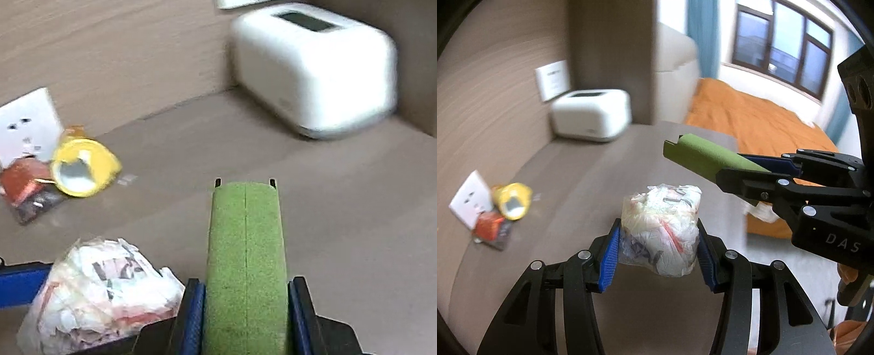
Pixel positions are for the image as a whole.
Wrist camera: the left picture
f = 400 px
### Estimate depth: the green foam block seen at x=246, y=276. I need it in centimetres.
11.2 centimetres

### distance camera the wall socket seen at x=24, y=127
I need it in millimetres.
412 millimetres

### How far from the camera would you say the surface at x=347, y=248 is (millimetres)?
272 millimetres

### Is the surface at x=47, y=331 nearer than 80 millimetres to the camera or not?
no

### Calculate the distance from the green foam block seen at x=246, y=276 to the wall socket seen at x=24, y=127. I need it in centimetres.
38.6 centimetres

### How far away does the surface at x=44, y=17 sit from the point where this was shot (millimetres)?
368 millimetres

